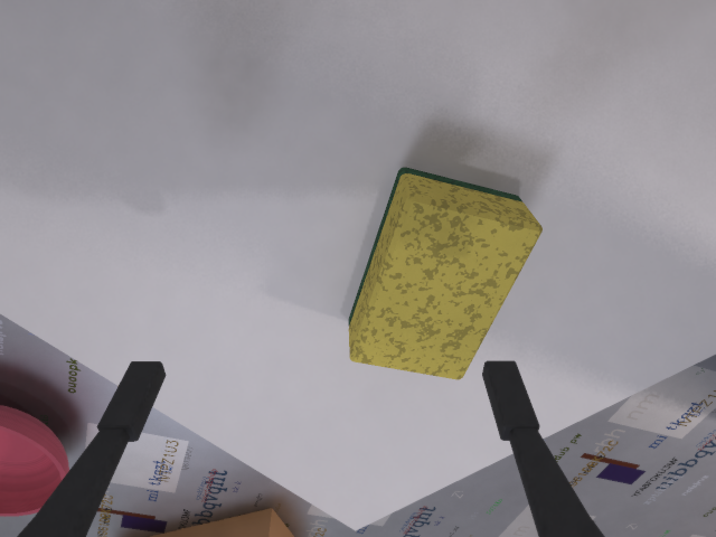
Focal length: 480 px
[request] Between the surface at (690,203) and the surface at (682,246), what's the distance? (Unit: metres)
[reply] 0.024
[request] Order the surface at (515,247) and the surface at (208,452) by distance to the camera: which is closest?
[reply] surface at (515,247)
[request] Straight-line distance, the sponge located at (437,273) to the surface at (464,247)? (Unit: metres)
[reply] 0.016
